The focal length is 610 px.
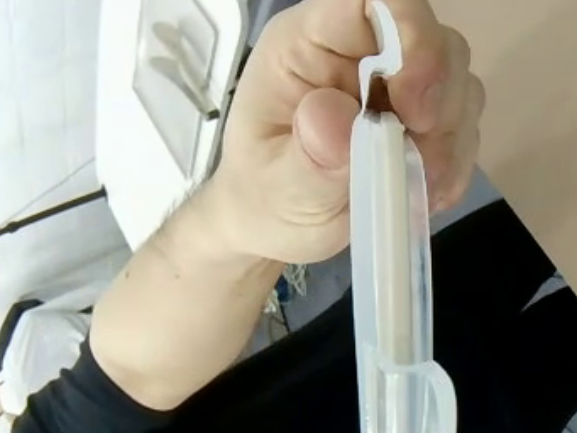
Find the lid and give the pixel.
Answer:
(395,376)

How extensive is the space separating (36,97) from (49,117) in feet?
0.448

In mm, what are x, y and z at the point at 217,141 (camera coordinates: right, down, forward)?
(-133, -140, 1132)

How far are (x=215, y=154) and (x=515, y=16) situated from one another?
2.462ft

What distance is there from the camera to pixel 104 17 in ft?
4.727

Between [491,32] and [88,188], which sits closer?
[491,32]

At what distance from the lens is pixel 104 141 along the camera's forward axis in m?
1.768

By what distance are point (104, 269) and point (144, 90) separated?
219.4 cm

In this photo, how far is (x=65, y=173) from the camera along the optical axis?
262.6cm

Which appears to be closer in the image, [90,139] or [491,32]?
[491,32]

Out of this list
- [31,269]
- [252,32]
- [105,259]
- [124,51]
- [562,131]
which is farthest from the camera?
[105,259]

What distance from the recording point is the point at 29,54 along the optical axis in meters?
2.060

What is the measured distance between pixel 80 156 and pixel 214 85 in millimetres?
1743

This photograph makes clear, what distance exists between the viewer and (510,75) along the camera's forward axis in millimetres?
539

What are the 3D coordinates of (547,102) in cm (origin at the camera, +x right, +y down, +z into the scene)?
(22.8, -10.8, 51.3)

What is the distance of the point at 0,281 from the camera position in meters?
2.893

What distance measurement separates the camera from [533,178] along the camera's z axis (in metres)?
0.554

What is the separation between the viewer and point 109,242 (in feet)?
10.476
